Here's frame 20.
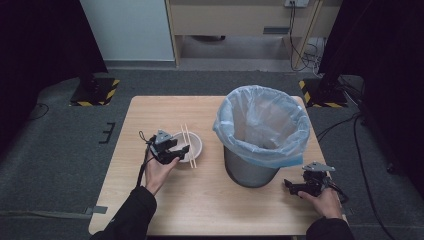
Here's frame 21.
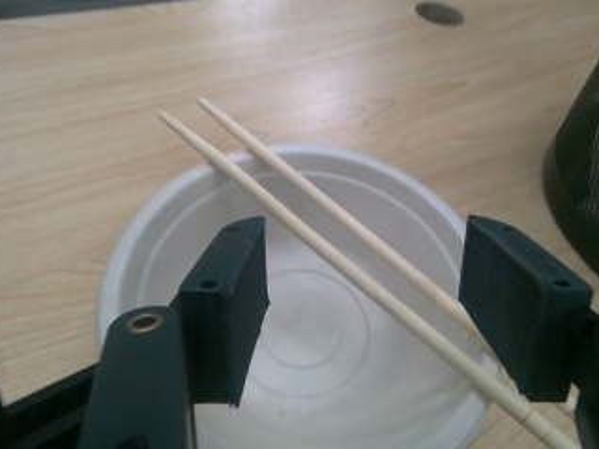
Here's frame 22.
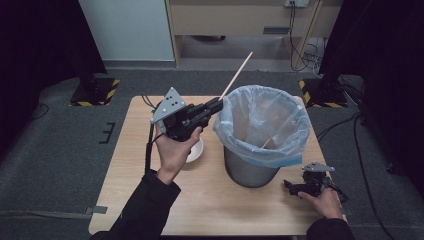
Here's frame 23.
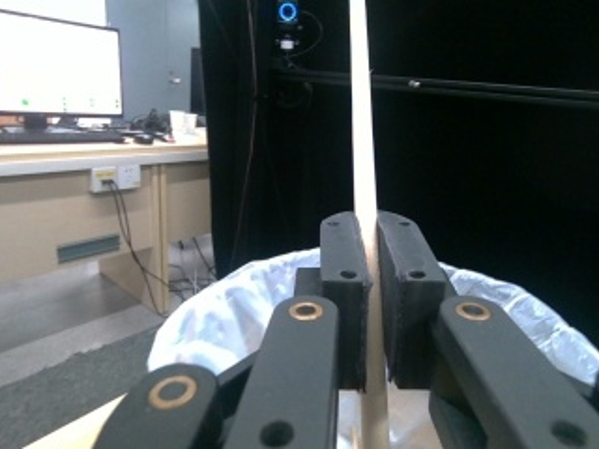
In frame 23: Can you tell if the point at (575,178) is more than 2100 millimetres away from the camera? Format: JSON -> {"answer": false}
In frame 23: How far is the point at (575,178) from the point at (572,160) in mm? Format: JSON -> {"answer_mm": 46}
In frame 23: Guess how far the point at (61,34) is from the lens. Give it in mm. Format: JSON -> {"answer_mm": 1562}
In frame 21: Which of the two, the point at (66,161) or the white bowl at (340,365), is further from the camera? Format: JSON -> {"answer": "point at (66,161)"}
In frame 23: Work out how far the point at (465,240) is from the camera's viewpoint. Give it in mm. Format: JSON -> {"answer_mm": 1150}
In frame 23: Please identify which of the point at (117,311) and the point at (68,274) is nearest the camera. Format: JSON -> {"answer": "point at (117,311)"}
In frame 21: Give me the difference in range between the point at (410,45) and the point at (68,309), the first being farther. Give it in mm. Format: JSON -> {"answer_mm": 171}
